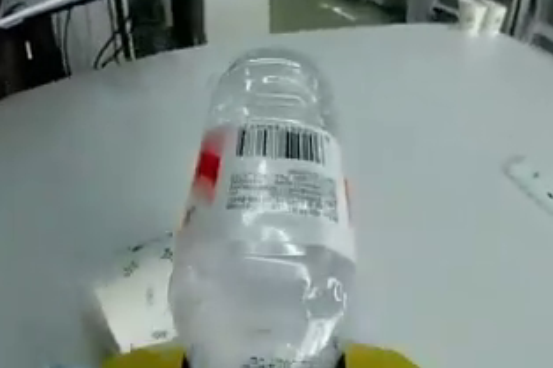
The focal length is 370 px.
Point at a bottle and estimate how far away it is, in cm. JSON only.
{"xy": [265, 261], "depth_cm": 9.0}
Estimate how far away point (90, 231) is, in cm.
28.5
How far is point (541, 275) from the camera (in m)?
0.247
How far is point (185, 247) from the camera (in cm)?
10.1
